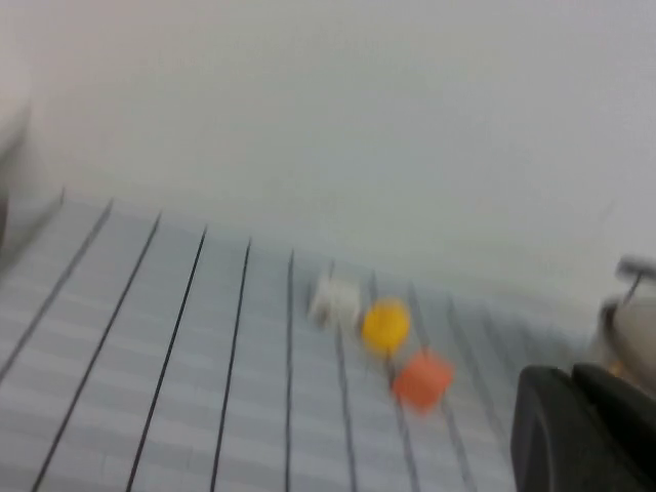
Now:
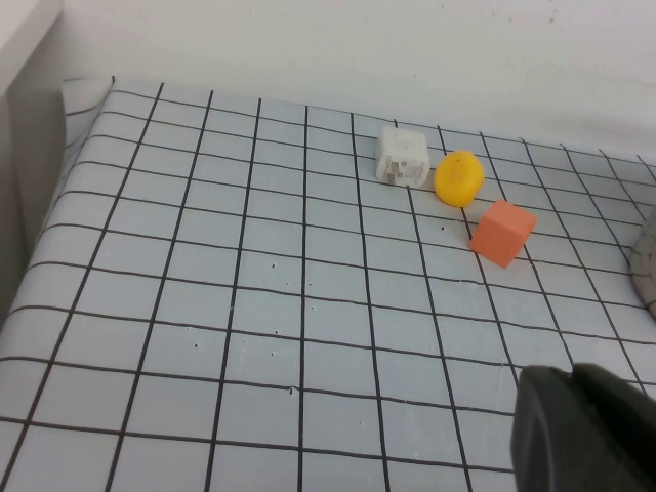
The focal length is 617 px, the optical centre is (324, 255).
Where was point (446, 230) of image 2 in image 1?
[371, 372]
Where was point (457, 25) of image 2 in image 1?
[394, 185]
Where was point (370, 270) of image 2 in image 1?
[294, 405]
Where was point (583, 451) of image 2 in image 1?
on the gripper
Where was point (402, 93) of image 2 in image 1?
[340, 238]
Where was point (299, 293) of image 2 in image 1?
[221, 423]
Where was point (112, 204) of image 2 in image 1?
[41, 314]
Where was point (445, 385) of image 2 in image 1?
out of view
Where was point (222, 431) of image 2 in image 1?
out of view
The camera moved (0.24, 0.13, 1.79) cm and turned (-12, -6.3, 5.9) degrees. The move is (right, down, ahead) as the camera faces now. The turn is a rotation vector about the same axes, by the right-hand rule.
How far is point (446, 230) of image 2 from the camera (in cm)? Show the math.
In image 1: (371, 372)
Lens distortion: small
With the camera's turn undone = (371, 372) rotated by (12, 6.3, -5.9) degrees = (444, 233)
Disparity in y = 233 - 230 = 3 px, too small to triangulate
Estimated depth ≈ 53.4 cm
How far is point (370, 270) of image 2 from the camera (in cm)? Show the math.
In image 1: (294, 405)
Lens distortion: small
With the camera's turn undone = (294, 405) rotated by (12, 6.3, -5.9) degrees = (371, 272)
Disparity in y = 272 - 270 = 2 px, too small to triangulate
Estimated depth ≈ 47.4 cm
